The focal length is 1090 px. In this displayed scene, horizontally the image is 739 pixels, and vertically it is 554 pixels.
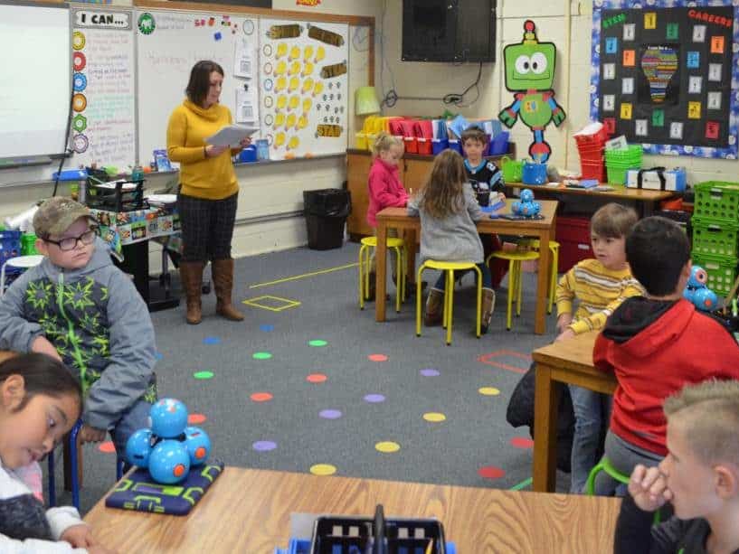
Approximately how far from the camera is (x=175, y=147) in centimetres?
603

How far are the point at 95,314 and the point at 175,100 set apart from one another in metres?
4.49

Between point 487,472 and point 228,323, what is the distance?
8.40 feet

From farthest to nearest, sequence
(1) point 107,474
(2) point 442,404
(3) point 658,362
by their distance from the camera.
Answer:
(2) point 442,404, (1) point 107,474, (3) point 658,362

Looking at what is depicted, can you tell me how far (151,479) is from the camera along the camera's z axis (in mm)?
2205

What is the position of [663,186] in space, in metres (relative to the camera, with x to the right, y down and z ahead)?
(2.01, -0.62, 7.39)

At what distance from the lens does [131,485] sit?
85.5 inches

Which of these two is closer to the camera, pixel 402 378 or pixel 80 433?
pixel 80 433

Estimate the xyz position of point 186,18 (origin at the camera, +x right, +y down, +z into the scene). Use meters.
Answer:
(-1.24, -1.76, 7.42)

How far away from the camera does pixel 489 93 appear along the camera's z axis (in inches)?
337

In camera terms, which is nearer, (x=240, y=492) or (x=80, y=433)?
(x=240, y=492)

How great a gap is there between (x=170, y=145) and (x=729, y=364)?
4.07 metres

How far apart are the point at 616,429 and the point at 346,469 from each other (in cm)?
144

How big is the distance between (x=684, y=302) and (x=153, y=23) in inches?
208

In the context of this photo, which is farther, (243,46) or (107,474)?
(243,46)

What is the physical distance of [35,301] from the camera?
3.16 m

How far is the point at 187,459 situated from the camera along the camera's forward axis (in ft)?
7.22

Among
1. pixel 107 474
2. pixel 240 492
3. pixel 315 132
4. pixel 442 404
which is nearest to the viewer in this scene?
pixel 240 492

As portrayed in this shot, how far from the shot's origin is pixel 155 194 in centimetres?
687

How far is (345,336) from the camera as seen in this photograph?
5.96m

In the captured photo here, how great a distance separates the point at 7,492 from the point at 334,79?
23.4 ft

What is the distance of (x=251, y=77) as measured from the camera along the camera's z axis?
7.97 metres

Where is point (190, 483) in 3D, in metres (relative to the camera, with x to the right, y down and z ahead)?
(-0.36, 0.42, 2.20)
